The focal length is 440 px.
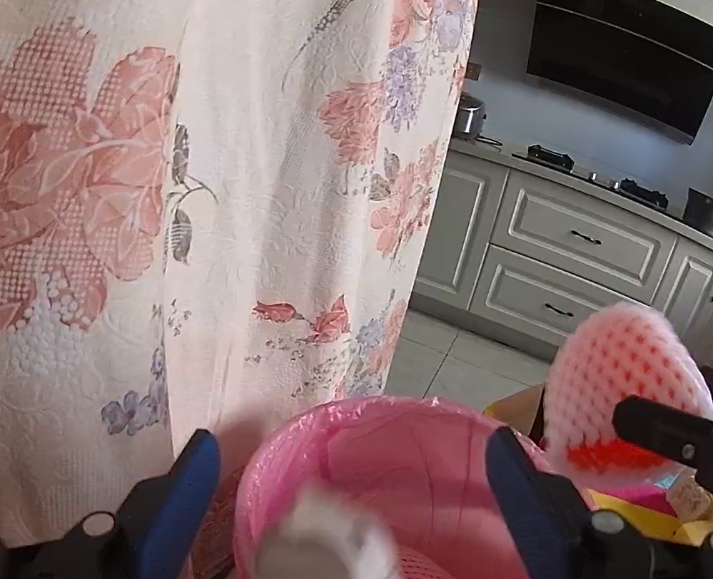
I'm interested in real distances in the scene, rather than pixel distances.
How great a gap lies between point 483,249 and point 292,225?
160.5 centimetres

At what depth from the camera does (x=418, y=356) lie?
5.603ft

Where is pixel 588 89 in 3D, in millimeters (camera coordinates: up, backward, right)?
(977, -1739, 1101)

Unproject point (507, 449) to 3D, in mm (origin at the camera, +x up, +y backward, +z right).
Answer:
(-40, -102, 39)

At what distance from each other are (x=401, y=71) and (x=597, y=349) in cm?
30.6

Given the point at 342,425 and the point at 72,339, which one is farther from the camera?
the point at 342,425

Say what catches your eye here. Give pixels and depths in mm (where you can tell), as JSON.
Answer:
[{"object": "floral curtain", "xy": [69, 175], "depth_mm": 105}, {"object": "pink liner", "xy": [376, 407], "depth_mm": 340}, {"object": "white paper wrapper", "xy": [324, 556]}]

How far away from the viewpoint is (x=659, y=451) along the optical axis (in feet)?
0.418

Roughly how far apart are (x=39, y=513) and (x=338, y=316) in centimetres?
26.0

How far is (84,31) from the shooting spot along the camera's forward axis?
0.091m

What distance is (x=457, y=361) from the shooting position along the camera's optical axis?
1.723m

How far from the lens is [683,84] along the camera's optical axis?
142.7cm

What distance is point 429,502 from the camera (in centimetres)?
37.9

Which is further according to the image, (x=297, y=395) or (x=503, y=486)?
(x=297, y=395)

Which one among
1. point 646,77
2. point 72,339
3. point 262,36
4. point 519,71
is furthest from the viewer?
point 519,71

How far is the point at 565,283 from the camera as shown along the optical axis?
5.480 ft

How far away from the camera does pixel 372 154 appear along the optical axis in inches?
11.96

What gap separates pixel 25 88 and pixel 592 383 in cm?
23.9
